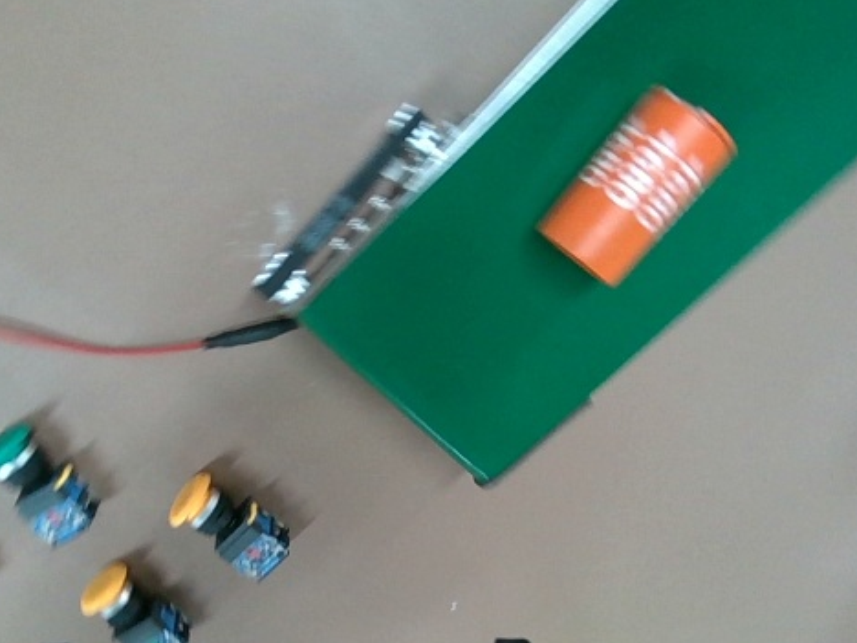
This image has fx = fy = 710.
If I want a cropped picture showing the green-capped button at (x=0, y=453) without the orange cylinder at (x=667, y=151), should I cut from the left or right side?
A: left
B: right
B
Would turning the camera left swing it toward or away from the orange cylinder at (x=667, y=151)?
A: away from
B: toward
A
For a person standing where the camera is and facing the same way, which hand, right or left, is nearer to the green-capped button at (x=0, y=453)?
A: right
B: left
B
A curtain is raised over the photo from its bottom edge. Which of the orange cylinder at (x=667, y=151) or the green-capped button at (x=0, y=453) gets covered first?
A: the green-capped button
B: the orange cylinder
A
